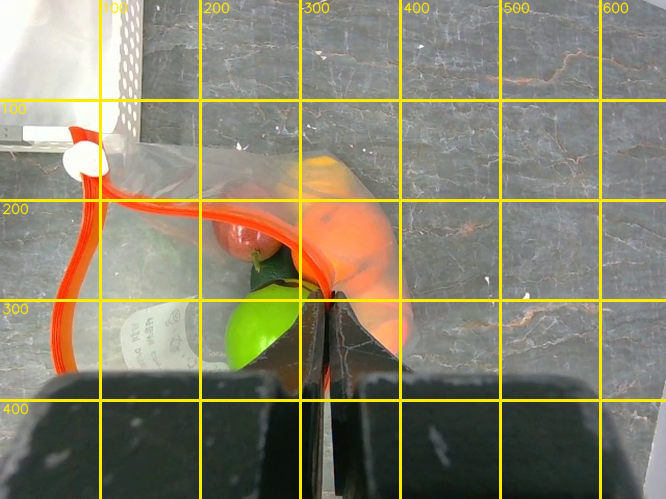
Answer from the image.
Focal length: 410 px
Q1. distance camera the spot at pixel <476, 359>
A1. 0.413 meters

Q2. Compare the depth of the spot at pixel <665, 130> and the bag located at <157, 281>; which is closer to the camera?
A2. the bag located at <157, 281>

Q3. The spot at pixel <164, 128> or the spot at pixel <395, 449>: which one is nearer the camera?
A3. the spot at pixel <395, 449>

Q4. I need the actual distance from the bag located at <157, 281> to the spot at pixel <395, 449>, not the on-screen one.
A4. 0.383 meters

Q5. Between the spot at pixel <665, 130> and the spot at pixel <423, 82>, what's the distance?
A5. 0.295 meters

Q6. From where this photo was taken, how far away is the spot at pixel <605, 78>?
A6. 0.460 meters

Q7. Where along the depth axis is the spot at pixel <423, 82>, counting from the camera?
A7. 0.428 meters

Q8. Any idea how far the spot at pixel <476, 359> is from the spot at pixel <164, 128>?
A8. 0.383 meters

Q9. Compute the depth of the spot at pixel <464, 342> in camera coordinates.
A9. 0.413 meters

